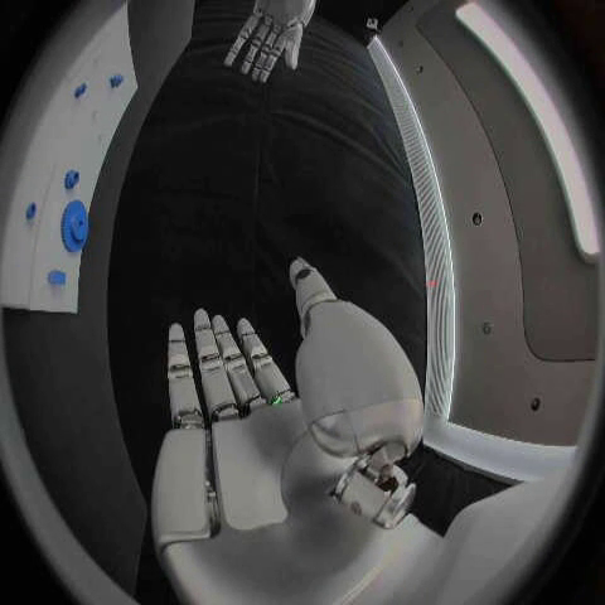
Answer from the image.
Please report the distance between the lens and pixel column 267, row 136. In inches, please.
About 23.7 in
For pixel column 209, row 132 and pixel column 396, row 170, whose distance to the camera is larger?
Pixel column 396, row 170
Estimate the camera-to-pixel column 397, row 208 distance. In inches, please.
About 34.4 in
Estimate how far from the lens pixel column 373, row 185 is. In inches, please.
About 31.6 in
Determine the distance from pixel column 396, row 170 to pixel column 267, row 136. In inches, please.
About 34.3 in
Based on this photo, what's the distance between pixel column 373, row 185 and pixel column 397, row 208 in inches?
About 8.3 in
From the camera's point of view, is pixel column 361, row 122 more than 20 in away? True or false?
True
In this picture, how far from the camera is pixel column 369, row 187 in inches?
About 31.1 in
